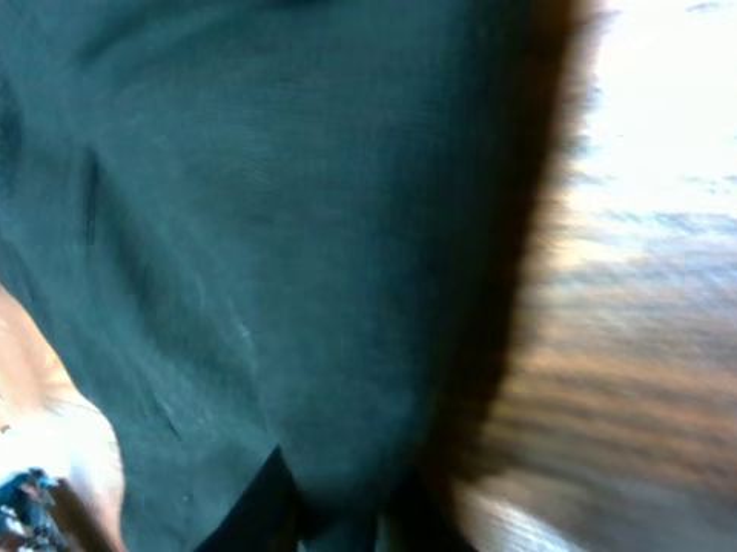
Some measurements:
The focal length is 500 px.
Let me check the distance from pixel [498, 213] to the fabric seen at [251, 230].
0.043 m

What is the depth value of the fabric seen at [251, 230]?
0.089 m

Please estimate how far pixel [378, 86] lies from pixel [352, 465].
0.056 m

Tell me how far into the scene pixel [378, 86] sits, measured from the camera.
0.066 m

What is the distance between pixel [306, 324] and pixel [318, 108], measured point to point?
0.034 m

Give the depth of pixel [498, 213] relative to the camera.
0.071 m

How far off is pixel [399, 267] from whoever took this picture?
0.072 m

